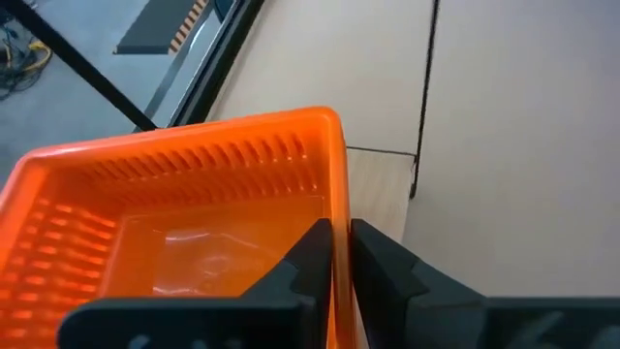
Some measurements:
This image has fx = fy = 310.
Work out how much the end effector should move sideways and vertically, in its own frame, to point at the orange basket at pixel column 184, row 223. 3 inches left; 1 inch down
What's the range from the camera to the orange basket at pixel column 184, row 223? ~7 inches
